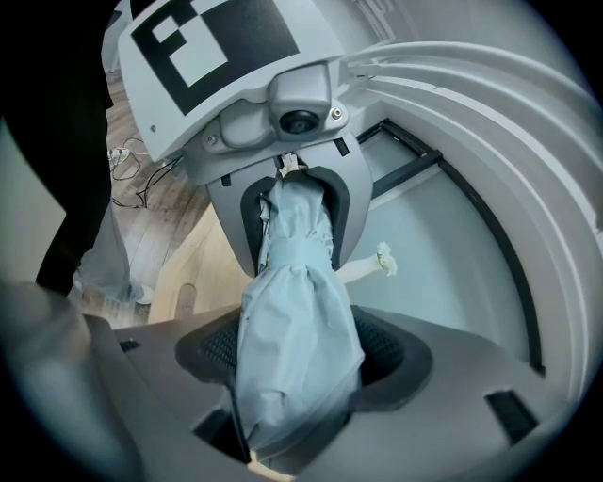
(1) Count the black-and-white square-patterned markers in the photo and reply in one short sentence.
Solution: There is one black-and-white square-patterned marker.
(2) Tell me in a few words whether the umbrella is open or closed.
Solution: Closed and folded up
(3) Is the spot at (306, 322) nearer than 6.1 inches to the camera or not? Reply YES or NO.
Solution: YES
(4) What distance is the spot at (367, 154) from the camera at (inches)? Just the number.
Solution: 56.3
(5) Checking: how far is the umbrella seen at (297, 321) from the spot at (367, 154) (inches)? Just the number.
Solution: 72.7
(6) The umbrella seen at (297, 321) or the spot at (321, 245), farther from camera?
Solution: spot at (321, 245)
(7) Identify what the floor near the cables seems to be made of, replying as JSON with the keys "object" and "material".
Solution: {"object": "floor", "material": "wood or wood-look planks"}
